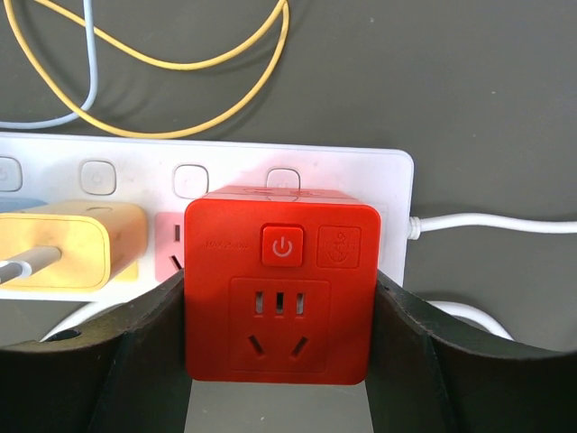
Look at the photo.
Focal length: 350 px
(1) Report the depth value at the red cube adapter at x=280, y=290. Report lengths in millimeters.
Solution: 107 mm
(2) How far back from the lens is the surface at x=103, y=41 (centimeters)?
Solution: 18 cm
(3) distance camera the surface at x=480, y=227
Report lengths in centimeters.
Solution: 20 cm
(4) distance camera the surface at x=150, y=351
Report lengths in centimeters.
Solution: 9 cm
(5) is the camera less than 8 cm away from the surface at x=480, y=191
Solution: no
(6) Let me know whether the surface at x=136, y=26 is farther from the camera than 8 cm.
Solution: yes
